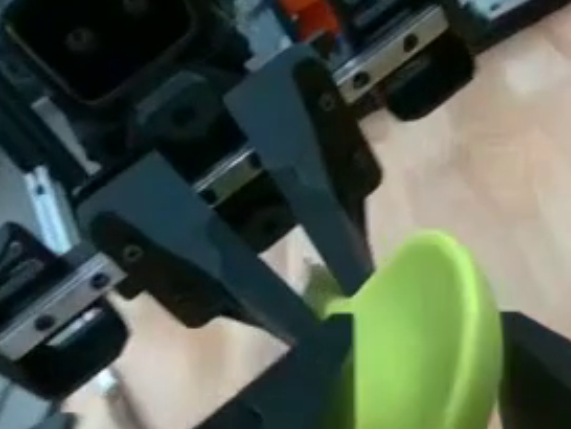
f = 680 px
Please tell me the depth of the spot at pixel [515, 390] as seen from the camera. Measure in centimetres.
9.0 cm

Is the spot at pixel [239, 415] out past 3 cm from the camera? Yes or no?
Yes

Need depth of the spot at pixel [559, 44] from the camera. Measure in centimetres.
49.3 cm

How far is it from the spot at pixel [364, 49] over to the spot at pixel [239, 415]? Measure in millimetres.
162 mm

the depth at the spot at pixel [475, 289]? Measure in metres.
0.093 m

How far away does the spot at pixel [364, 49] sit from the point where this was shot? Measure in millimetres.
211 mm

